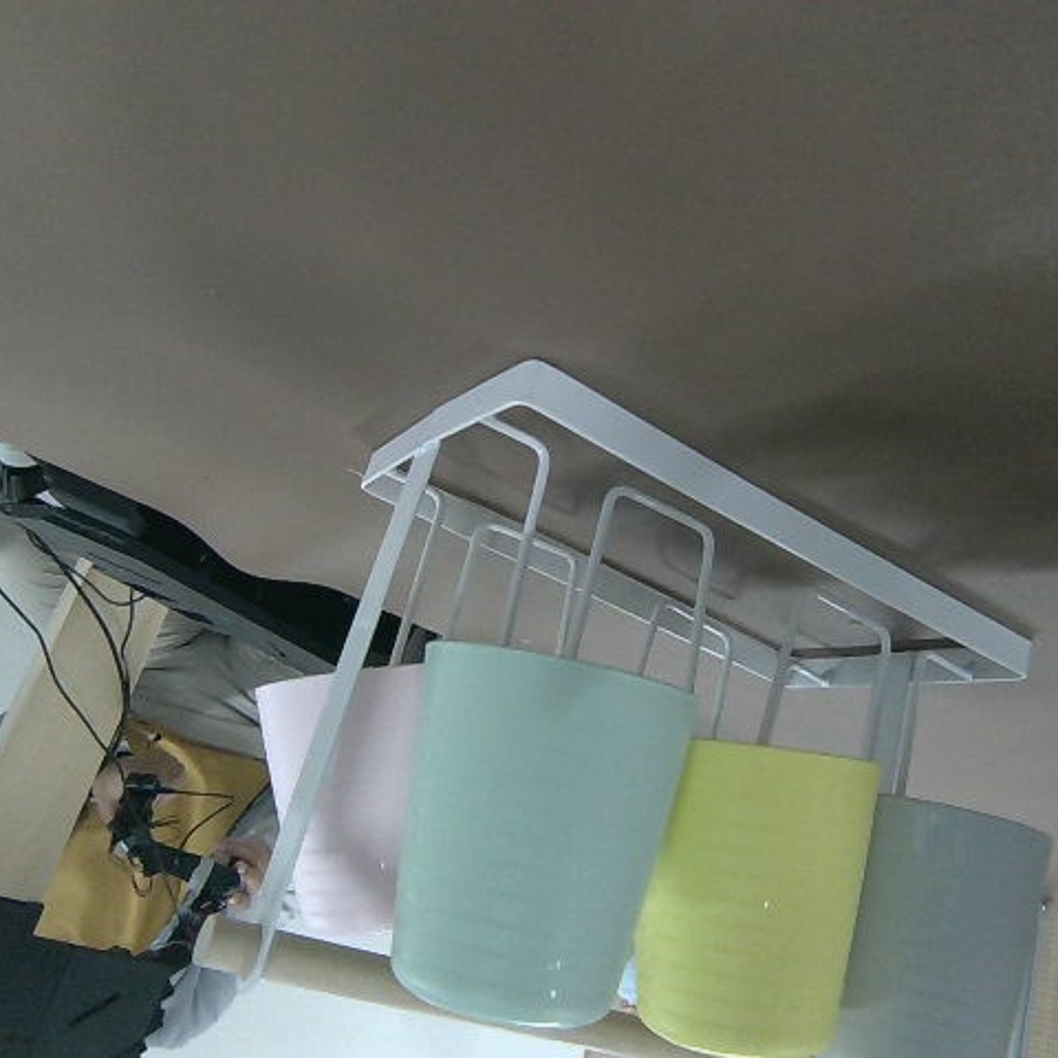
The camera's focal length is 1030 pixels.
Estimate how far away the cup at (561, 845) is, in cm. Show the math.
Real size ≈ 6.1 cm
Edges: (409, 818), (650, 861)
Size in pixels = √((650 − 409)² + (861 − 818)²) = 245 px
Depth = focal length × real size ÷ size in pixels = 1030 × 6.1 ÷ 245 = 25.6 cm
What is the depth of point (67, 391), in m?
0.429
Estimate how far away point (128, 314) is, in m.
0.338
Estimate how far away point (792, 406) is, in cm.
27.3
